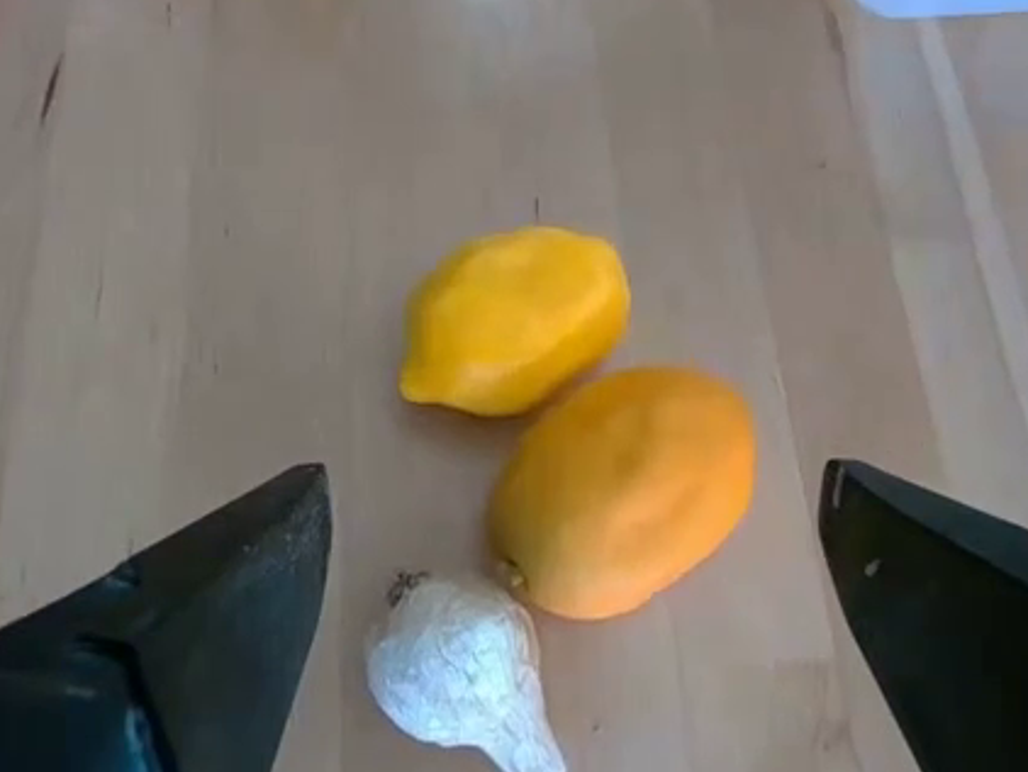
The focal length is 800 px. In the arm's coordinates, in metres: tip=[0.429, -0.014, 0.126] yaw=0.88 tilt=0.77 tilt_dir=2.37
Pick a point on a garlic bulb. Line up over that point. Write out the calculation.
Garlic bulb: at (464, 670)
Spot straight below the gripper: (507, 593)
Error right in the image ~ -0.011 m
Error up in the image ~ -0.018 m
Image right, in the arm's axes = (cos(yaw), sin(yaw)) = (cos(0.88), sin(0.88)) = (0.637, 0.771)
Image up, in the arm's axes = (-sin(yaw), cos(yaw)) = (-0.771, 0.637)
Move = error right * image right + error up * image up = -0.011 * (0.637, 0.771) + (-0.018) * (-0.771, 0.637) = (0.007, -0.020) m
Goal = tip + move = (0.429, -0.014) + (0.007, -0.020) = (0.436, -0.034) m
Length of the move = sqrt(0.007**2 + (-0.020)**2) = 0.021 m
Lined up to begin with (within 0.02 m)? 0.021 >= 0.02, so no
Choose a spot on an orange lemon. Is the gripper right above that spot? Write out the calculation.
Orange lemon: at (622, 493)
Spot straight below the gripper: (507, 593)
Error right in the image ~ 0.025 m
Error up in the image ~ 0.020 m
Image right, in the arm's axes = (cos(yaw), sin(yaw)) = (cos(0.88), sin(0.88)) = (0.637, 0.771)
Image up, in the arm's axes = (-sin(yaw), cos(yaw)) = (-0.771, 0.637)
Move = error right * image right + error up * image up = 0.025 * (0.637, 0.771) + 0.020 * (-0.771, 0.637) = (0.001, 0.032) m
Goal = tip + move = (0.429, -0.014) + (0.001, 0.032) = (0.430, 0.018) m
Length of the move = sqrt(0.001**2 + 0.032**2) = 0.032 m
Lined up (within 0.02 m)? 0.032 >= 0.02, so no
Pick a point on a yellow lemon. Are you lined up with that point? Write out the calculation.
Yellow lemon: at (517, 317)
Spot straight below the gripper: (507, 593)
Error right in the image ~ 0.001 m
Error up in the image ~ 0.067 m
Image right, in the arm's axes = (cos(yaw), sin(yaw)) = (cos(0.88), sin(0.88)) = (0.637, 0.771)
Image up, in the arm's axes = (-sin(yaw), cos(yaw)) = (-0.771, 0.637)
Move = error right * image right + error up * image up = 0.001 * (0.637, 0.771) + 0.067 * (-0.771, 0.637) = (-0.051, 0.043) m
Goal = tip + move = (0.429, -0.014) + (-0.051, 0.043) = (0.378, 0.029) m
Length of the move = sqrt((-0.051)**2 + 0.043**2) = 0.067 m
Lined up (within 0.02 m)? 0.067 >= 0.02, so no
